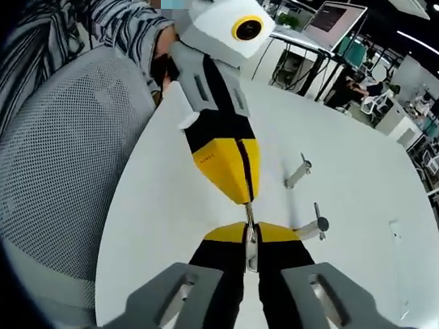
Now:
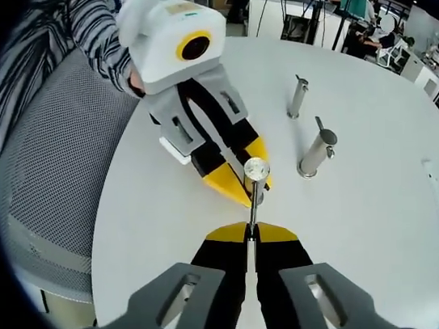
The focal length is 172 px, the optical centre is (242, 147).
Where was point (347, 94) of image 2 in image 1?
[335, 161]
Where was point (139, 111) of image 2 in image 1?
[138, 150]
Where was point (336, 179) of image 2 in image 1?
[316, 245]
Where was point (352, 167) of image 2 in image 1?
[330, 235]
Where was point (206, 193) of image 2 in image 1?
hidden
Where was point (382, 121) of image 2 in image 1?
[360, 189]
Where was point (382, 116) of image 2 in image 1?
[362, 183]
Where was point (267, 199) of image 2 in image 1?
hidden
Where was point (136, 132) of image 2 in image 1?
[135, 176]
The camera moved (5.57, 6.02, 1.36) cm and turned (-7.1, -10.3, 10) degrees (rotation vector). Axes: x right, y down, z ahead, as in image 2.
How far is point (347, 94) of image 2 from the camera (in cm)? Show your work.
Match in image 1: (335, 161)
Lens distortion: too large to triangulate
Depth by eye: about 30.5 cm
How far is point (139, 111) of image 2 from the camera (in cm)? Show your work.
Match in image 1: (138, 150)
Lens distortion: too large to triangulate
Depth by eye: about 24.9 cm
